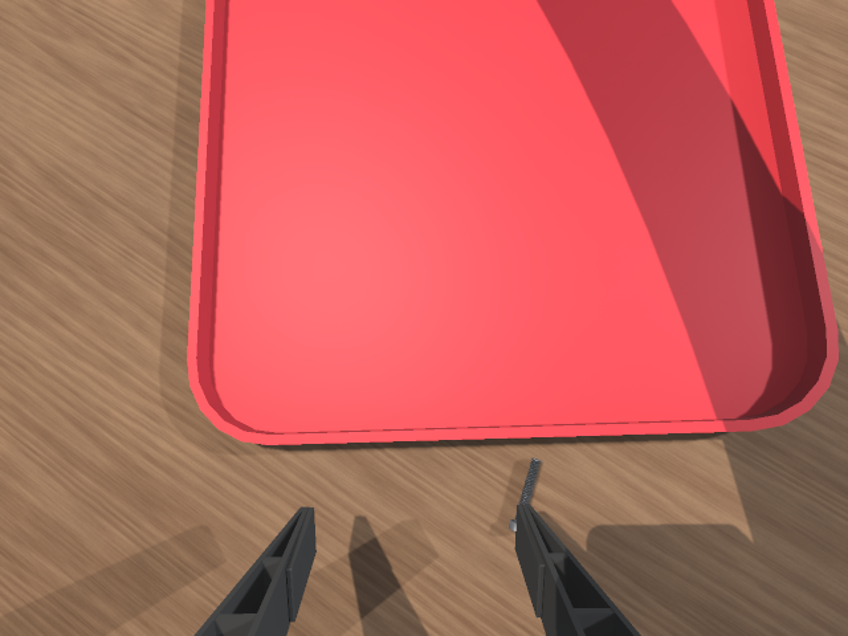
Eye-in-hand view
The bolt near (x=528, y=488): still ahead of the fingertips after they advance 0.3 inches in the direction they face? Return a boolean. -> true
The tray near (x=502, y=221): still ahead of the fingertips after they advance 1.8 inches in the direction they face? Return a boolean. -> true
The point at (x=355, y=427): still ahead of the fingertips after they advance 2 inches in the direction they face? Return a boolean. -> false
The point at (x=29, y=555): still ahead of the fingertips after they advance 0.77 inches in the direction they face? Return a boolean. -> true
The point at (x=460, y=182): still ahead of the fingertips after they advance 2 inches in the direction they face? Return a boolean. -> true
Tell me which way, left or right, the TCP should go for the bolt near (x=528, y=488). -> right
